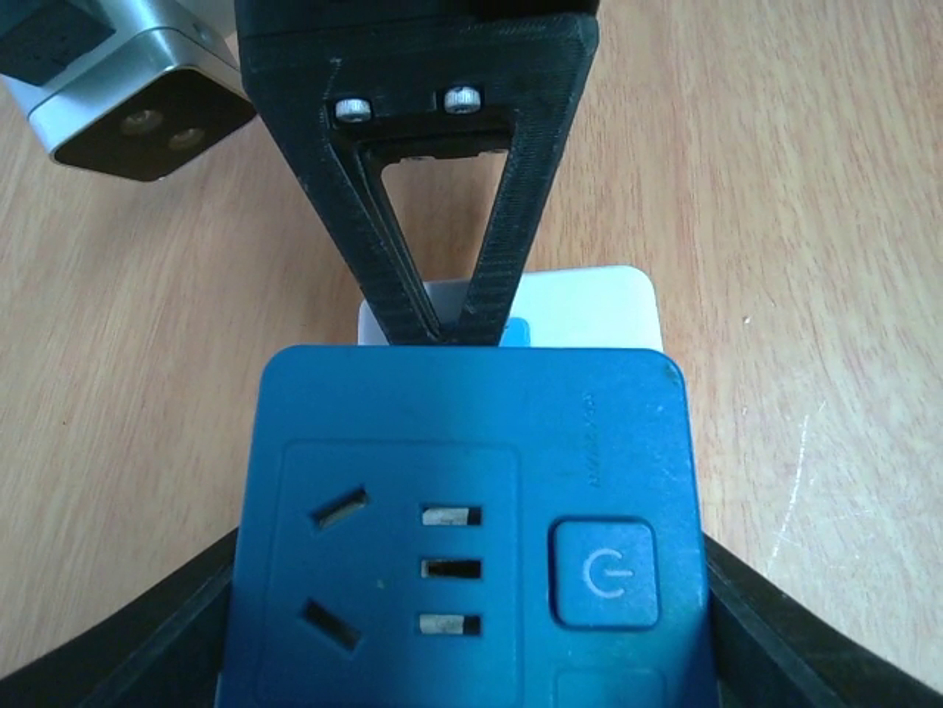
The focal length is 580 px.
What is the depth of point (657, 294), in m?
0.179
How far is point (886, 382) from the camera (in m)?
0.161
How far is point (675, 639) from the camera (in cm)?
6.6
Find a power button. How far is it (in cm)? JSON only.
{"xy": [604, 559], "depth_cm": 6.9}
